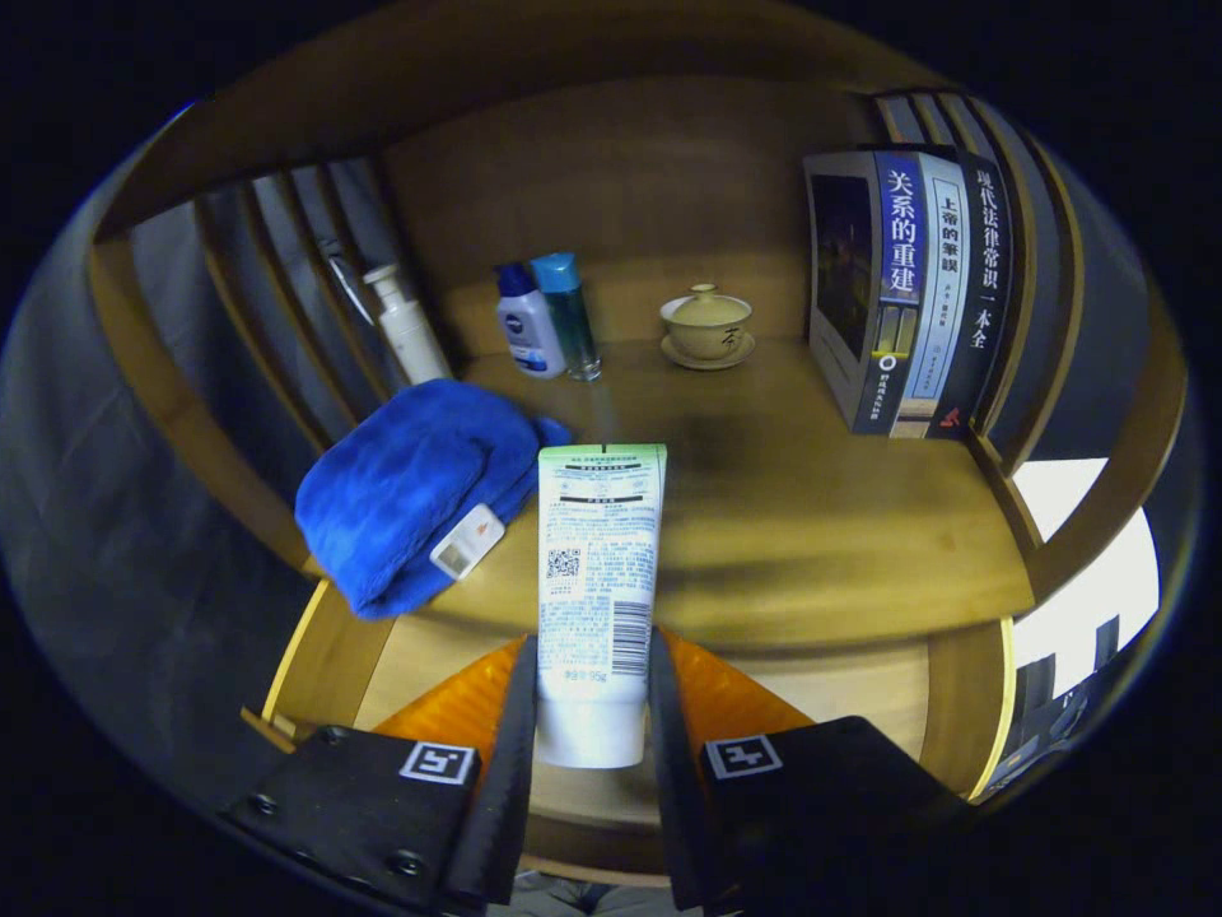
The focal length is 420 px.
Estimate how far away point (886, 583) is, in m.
0.19
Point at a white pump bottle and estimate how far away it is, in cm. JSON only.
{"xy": [406, 329], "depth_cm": 36.1}
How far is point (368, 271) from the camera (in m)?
0.33
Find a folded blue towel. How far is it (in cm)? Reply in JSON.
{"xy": [410, 490], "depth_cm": 22.8}
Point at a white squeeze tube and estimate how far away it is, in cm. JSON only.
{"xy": [597, 562], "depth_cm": 12.1}
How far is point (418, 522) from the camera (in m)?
0.22
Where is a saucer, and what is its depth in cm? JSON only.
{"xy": [716, 364], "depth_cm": 36.0}
